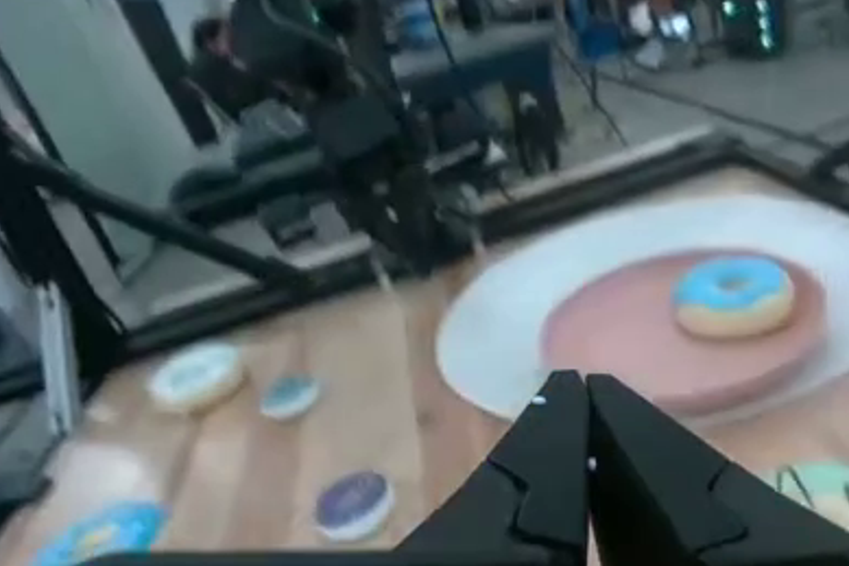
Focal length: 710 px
the donut located at (734, 296) lateral offset from jaws: Right by 13.5 cm.
the donut located at (734, 296) ahead of fingertips along the approach axis: 34.4 cm.
